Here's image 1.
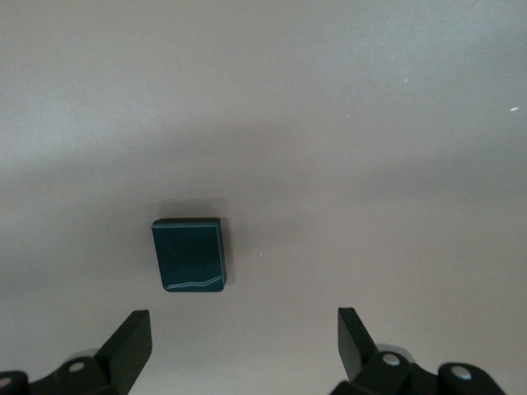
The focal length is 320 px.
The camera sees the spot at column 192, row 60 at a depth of 29.1 cm.
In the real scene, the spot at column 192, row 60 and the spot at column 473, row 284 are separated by 36.7 cm, point to point.
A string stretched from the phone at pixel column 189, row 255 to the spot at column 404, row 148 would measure 24.0 cm.
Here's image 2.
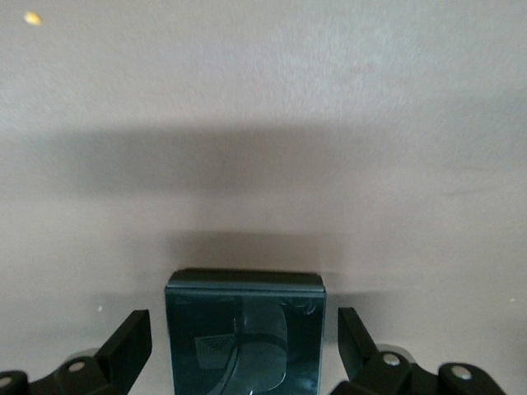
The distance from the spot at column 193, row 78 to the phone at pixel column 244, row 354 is 12.3 cm.
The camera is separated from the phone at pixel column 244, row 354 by 14.4 cm.
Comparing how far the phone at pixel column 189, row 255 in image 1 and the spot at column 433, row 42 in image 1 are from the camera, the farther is the phone at pixel column 189, row 255 in image 1.
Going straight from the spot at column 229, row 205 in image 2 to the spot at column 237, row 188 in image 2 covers 0.9 cm.
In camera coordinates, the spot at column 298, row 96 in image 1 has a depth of 29.4 cm.
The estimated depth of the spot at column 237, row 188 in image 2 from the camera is 14.3 cm.
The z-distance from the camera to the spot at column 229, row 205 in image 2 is 14.5 cm.
